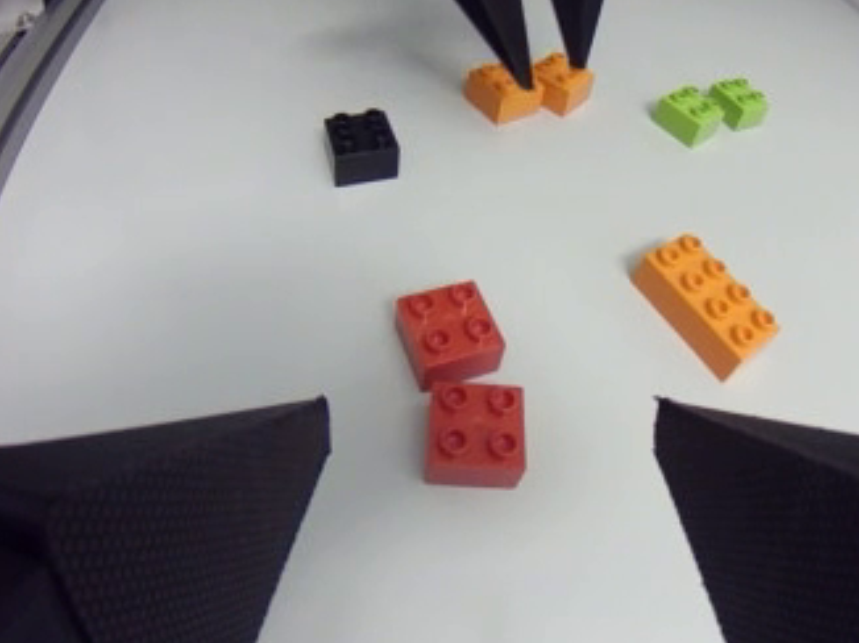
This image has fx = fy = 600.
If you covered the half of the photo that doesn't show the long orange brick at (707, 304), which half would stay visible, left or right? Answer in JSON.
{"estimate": "right"}
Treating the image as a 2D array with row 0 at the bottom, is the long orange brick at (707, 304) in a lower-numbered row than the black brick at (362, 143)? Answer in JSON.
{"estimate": "yes"}
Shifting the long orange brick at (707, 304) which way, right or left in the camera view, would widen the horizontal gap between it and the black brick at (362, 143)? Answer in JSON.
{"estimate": "right"}
